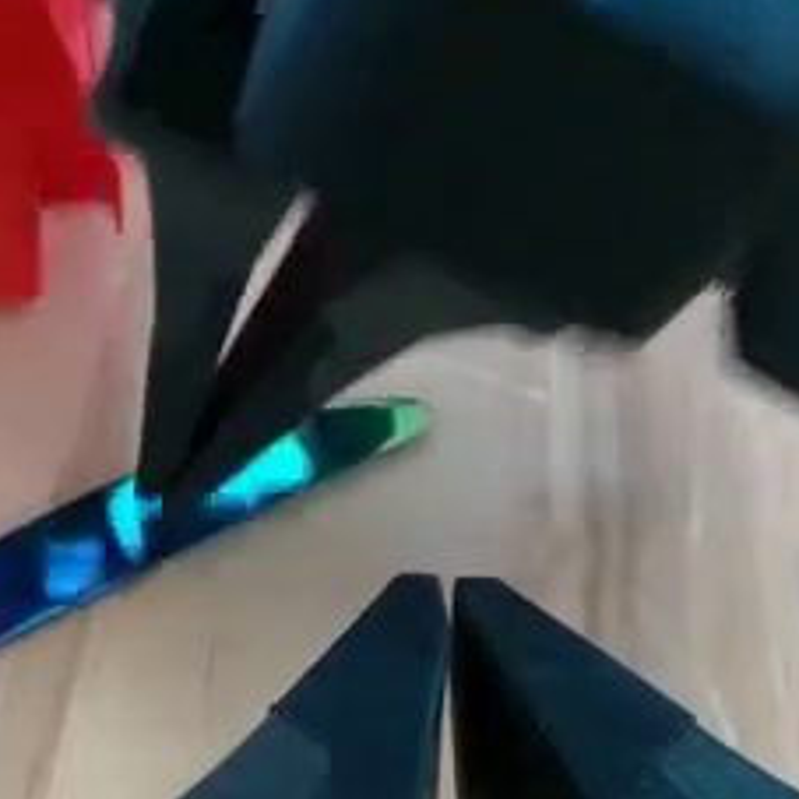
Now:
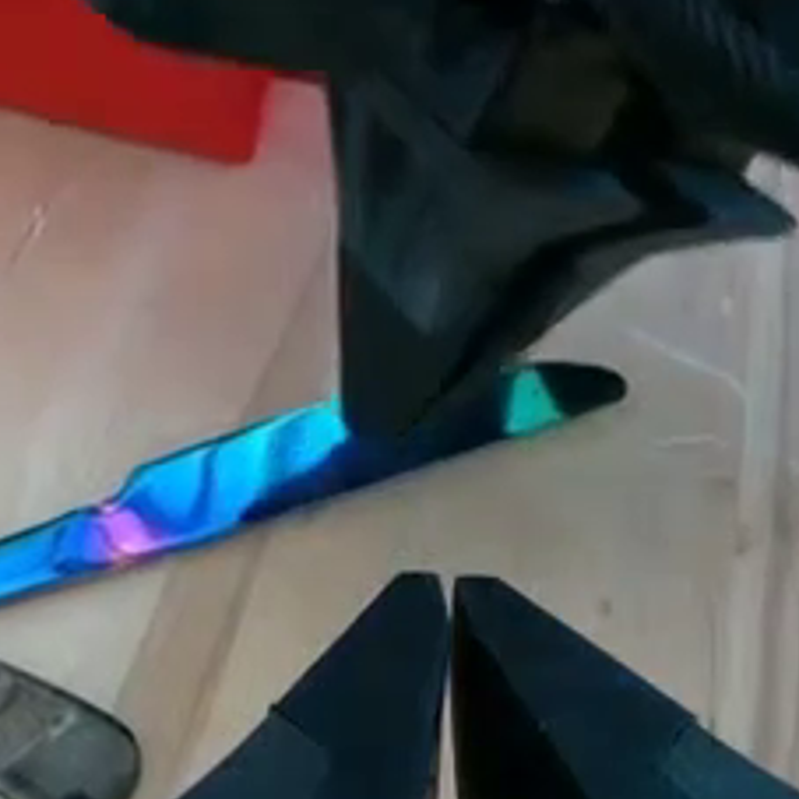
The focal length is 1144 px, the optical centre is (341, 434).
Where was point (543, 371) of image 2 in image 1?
[349, 413]
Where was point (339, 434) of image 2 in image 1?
[147, 506]
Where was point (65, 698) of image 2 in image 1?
out of view
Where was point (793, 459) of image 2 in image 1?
[599, 463]
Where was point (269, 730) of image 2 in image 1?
on the gripper
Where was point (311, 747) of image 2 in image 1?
on the gripper
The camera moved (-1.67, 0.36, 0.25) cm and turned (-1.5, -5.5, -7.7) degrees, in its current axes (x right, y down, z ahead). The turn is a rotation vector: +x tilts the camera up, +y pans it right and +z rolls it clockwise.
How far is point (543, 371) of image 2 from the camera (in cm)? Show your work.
Match in image 1: (349, 413)
Lens distortion: small
Corrected for the turn = (349, 413) rotated by (1.5, 5.5, 7.7) degrees = (464, 392)
Shift in x = 464 - 543 = -79 px
Pixels from centre = 464 - 341 = 123 px
Depth = (focal length × move right - pixels from centre × move ahead) / shift = (1144 × (-1.67) - 123 × 0.25) / (-79) = (-1910.48 - 30.75) / (-79) = -1941.23 / (-79) = 24.6 cm
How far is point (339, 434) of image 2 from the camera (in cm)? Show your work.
Match in image 1: (147, 506)
Lens distortion: small
Corrected for the turn = (147, 506) rotated by (1.5, 5.5, 7.7) degrees = (253, 456)
Shift in x = 253 - 339 = -86 px
Pixels from centre = 253 - 341 = -88 px
Depth = (focal length × move right - pixels from centre × move ahead) / shift = (1144 × (-1.67) - (-88) × 0.25) / (-86) = (-1910.48 - (-22)) / (-86) = -1888.48 / (-86) = 22.0 cm
